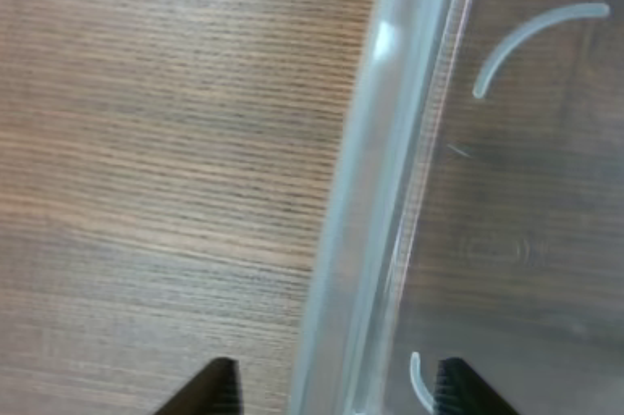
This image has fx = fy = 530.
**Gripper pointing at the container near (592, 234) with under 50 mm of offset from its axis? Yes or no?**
No

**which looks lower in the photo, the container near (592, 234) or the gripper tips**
The gripper tips

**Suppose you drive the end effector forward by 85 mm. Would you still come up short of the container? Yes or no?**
No

